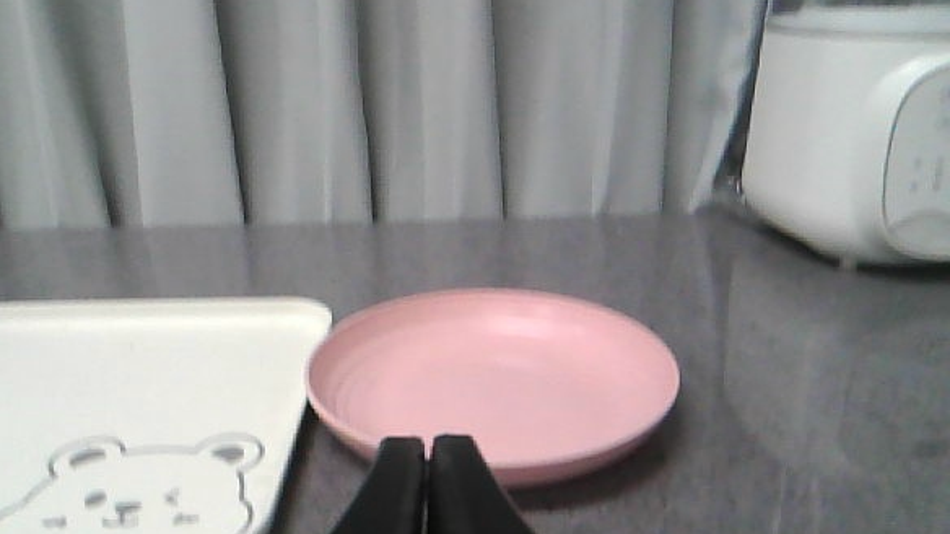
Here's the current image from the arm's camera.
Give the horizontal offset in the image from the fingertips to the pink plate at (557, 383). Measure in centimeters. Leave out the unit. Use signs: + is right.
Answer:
+7.4
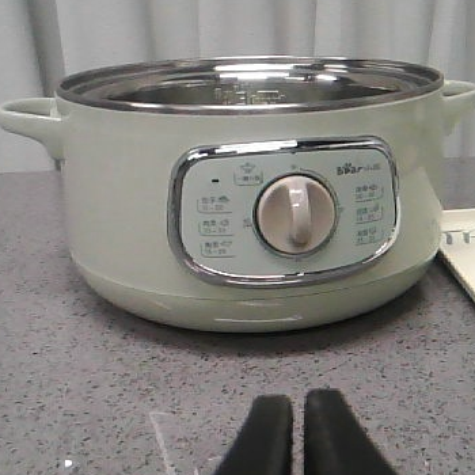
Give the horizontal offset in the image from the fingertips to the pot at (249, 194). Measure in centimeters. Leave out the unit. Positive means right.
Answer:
-1.7
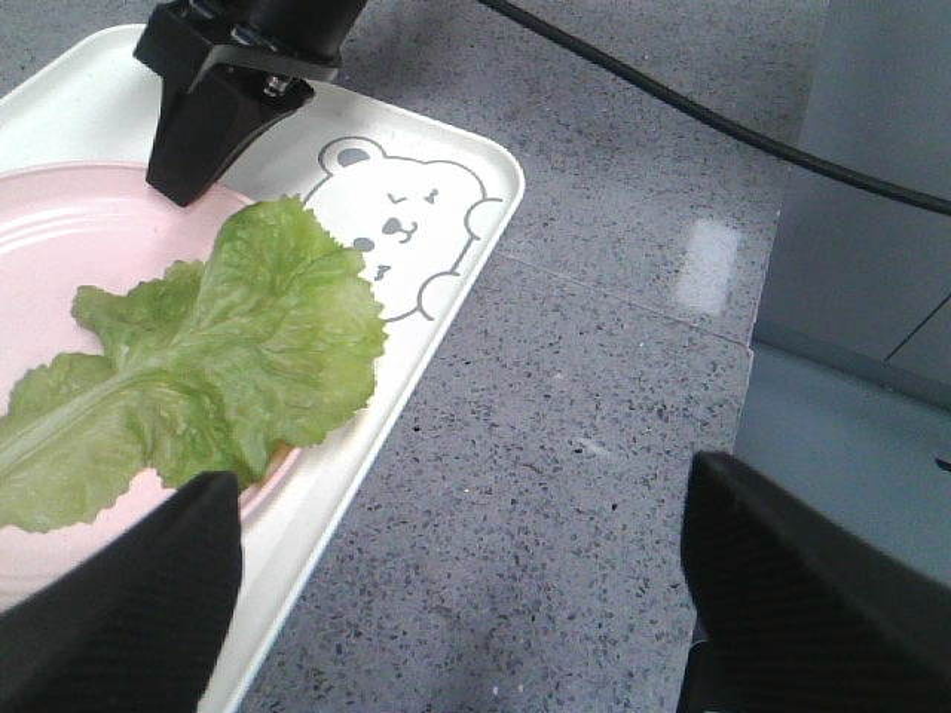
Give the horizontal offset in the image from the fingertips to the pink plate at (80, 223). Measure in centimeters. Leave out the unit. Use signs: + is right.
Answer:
-17.5
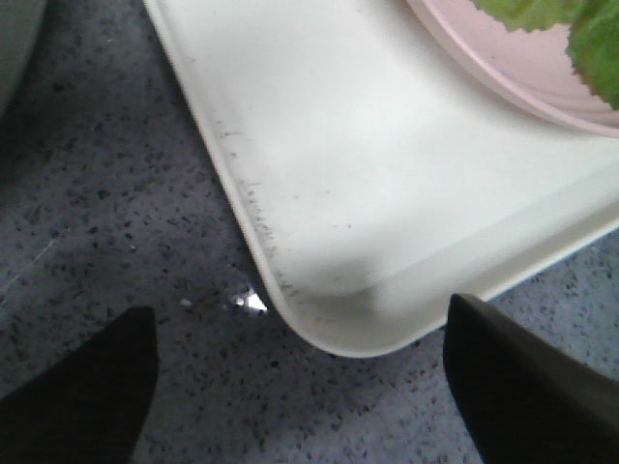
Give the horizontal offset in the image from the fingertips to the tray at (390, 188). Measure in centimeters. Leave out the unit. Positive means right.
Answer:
+3.4
